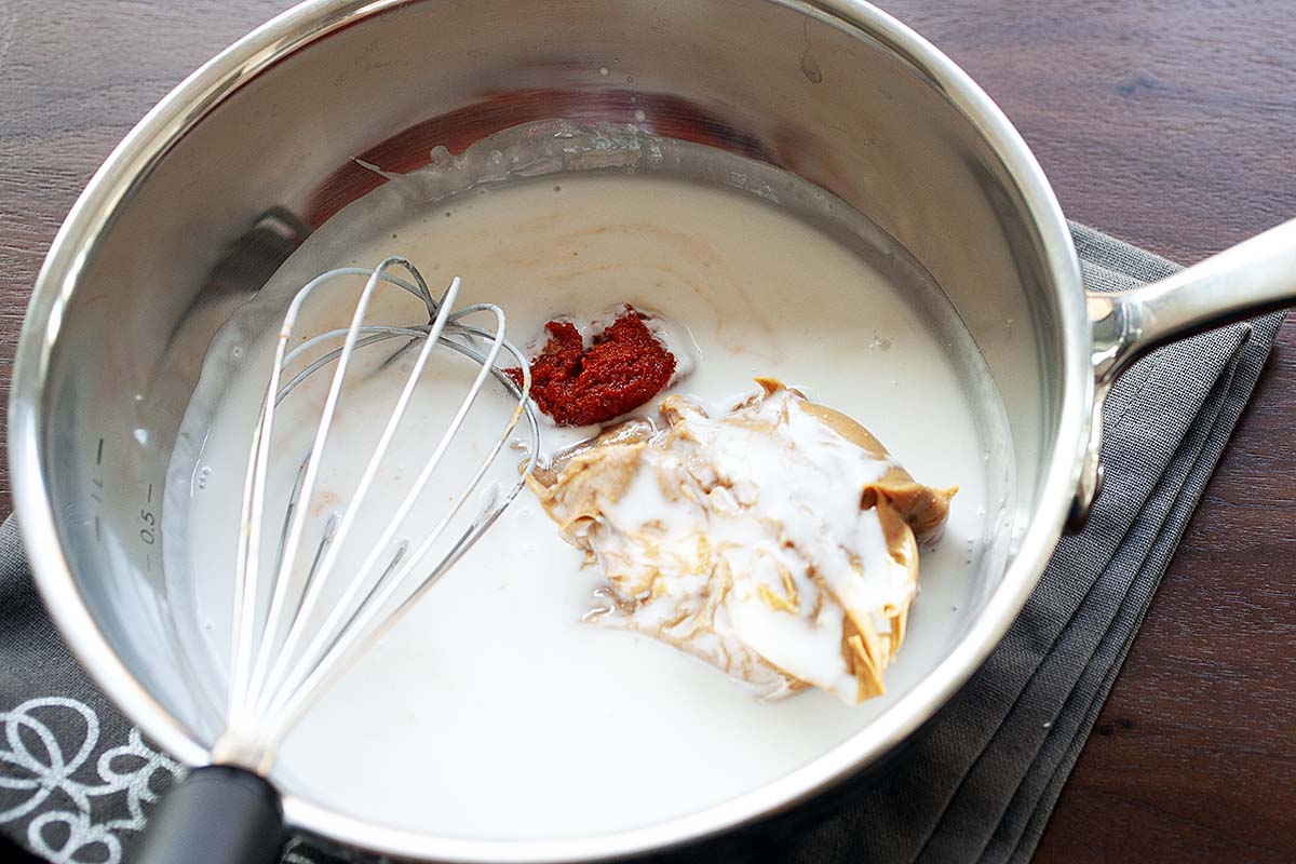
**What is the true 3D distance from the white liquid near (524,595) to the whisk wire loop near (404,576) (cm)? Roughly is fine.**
3

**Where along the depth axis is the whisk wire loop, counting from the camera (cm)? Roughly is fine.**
35

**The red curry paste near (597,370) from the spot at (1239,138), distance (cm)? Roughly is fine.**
17

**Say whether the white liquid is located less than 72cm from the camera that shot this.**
yes

